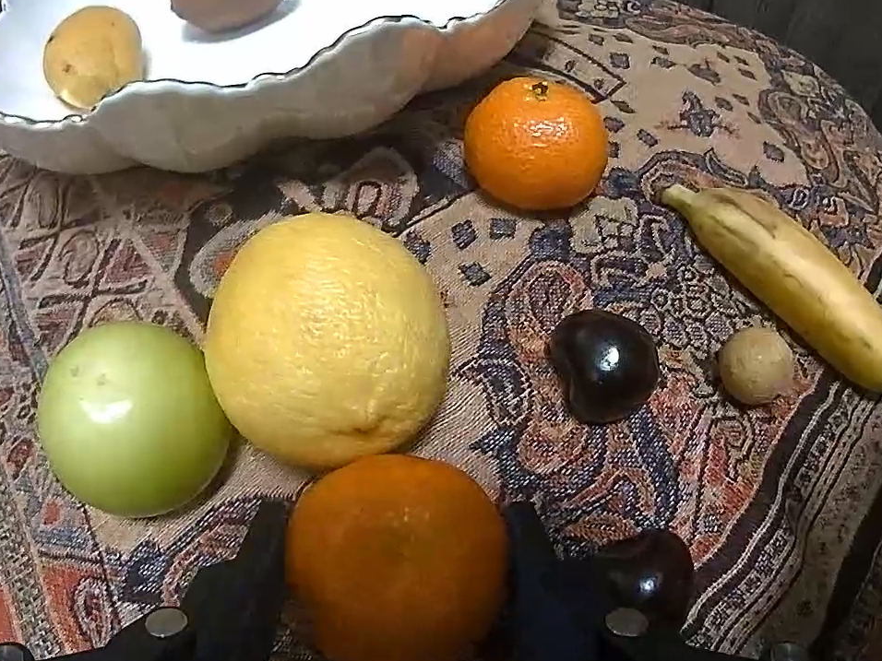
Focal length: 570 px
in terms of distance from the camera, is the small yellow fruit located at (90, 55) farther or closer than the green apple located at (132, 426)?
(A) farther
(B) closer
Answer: (A) farther
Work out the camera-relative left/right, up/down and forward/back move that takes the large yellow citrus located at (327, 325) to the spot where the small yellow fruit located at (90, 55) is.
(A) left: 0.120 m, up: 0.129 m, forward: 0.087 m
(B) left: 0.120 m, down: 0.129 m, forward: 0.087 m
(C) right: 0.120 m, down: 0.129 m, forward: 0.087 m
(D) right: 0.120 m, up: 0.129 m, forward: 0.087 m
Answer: (A) left: 0.120 m, up: 0.129 m, forward: 0.087 m
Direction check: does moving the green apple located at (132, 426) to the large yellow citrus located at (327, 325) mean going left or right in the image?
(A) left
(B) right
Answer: (B) right
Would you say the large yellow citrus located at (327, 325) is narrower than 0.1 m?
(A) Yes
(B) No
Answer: (A) Yes
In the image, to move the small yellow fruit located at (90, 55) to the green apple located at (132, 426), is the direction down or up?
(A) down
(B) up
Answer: (A) down
